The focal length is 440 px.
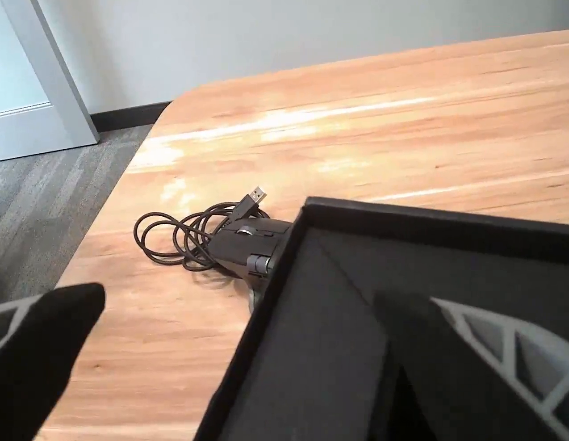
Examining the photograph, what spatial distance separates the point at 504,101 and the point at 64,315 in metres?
0.521

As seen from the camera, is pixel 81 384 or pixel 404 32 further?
pixel 404 32

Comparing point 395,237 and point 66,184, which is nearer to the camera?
point 395,237

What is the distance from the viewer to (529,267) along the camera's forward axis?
157 mm

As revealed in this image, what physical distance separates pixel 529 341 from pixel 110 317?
328 mm

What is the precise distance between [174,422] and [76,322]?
212mm

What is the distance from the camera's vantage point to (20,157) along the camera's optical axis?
2130mm

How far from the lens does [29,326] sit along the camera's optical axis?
8.0 cm

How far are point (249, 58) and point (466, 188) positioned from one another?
1672 millimetres

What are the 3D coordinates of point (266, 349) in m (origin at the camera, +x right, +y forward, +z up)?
(-0.005, 0.147, -0.043)

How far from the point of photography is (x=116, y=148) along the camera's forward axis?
2.032 metres

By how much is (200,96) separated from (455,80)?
348 mm

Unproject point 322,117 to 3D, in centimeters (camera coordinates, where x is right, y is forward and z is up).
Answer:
(4.9, 52.0, 12.4)

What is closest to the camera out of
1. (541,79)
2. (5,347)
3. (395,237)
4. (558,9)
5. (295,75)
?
(5,347)

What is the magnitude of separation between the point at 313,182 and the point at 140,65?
1754 millimetres

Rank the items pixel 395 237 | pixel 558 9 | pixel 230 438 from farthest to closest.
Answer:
pixel 558 9 > pixel 395 237 > pixel 230 438

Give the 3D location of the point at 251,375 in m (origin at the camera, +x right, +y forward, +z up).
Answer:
(-0.010, 0.141, -0.050)

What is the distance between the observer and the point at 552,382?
77 millimetres

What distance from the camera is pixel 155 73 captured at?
1.924 meters

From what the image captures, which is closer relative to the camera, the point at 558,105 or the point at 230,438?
the point at 230,438

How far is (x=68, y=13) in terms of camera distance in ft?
5.619

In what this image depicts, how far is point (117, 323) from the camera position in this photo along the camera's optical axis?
0.342 m

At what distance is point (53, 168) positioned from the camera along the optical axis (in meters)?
1.988
